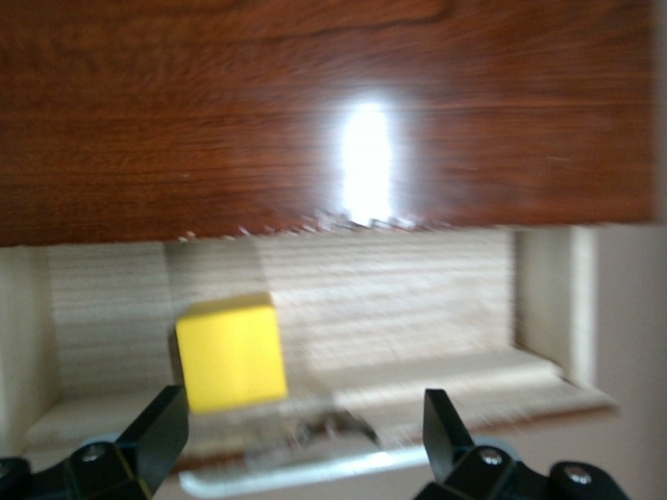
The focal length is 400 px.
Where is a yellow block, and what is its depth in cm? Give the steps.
Position in the image: (227, 335)
Edge pixels: (182, 361), (280, 345)
Size in pixels = √((280 − 182)² + (361 − 345)²) = 99 px
Actual size ≈ 5.0 cm
Depth = focal length × actual size ÷ size in pixels = 400 × 5.0 ÷ 99 = 20.2 cm
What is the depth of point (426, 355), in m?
0.28
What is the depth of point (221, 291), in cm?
25.0
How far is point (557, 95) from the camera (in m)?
0.19
